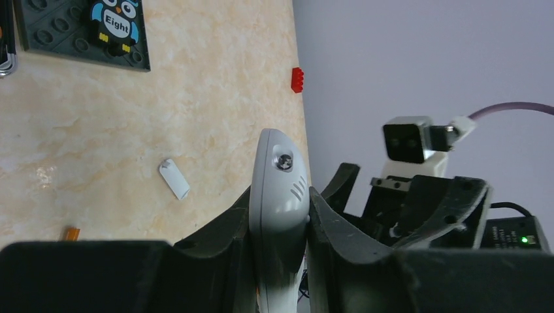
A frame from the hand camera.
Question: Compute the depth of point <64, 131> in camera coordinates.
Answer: Looks like 28.2 cm.

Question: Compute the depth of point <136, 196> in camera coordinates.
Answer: Looks like 34.9 cm.

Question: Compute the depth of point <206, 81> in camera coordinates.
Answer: Looks like 47.8 cm.

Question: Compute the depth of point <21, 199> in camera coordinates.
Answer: Looks like 24.9 cm.

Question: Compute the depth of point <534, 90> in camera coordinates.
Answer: Looks like 65.2 cm.

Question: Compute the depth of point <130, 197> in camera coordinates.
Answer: Looks like 34.1 cm.

